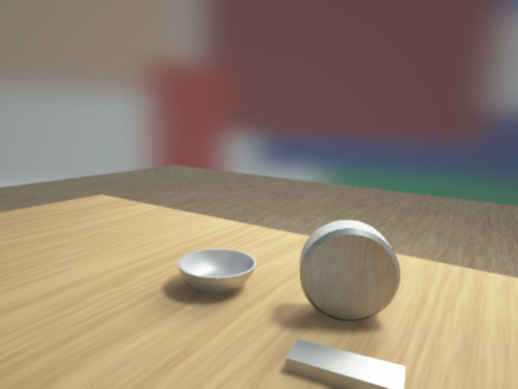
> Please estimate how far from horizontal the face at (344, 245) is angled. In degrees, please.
90°
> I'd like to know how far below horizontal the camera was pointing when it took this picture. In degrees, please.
11°
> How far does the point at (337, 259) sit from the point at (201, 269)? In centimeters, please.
16.3 cm
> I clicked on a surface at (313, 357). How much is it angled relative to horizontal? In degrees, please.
0°
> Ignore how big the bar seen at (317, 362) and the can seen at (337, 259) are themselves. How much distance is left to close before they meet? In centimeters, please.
4.9 cm
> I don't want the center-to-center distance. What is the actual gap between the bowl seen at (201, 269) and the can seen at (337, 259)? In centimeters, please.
4.8 cm
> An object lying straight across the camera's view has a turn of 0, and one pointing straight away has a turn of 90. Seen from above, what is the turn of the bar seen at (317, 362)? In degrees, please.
23°
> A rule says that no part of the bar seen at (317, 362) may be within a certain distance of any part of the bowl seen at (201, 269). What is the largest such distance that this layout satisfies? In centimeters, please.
9.4 cm
